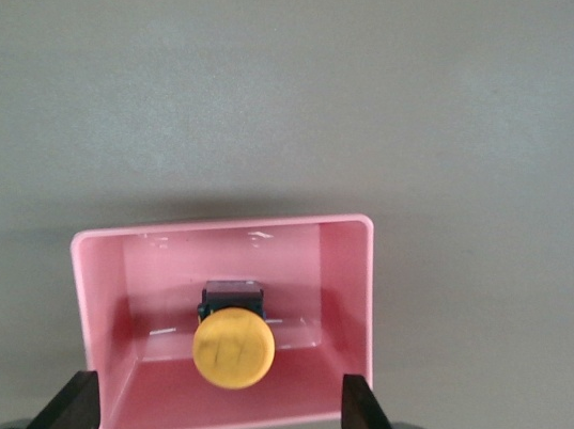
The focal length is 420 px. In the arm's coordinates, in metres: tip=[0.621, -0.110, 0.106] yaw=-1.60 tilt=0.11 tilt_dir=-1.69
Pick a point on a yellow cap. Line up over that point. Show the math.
Yellow cap: pixel (233, 345)
Where the gripper would land: (221, 354)
Error right in the image ≈ 0.006 m
Error up in the image ≈ 0.004 m
Image right, in the arm's axes = (cos(yaw), sin(yaw)) = (cos(-1.60), sin(-1.60)) = (-0.029, -1.000)
Image up, in the arm's axes = (-sin(yaw), cos(yaw)) = (1.000, -0.029)
Move = error right · image right + error up · image up = 0.006 · (-0.029, -1.000) + 0.004 · (1.000, -0.029) = (0.004, -0.006) m
Goal = tip + move = (0.621, -0.110) + (0.004, -0.006) = (0.625, -0.116) m
Distance to move = √(0.004² + (-0.006)²) = 0.007 m
Already lined up (within 0.02 m)? 0.007 < 0.02, so yes
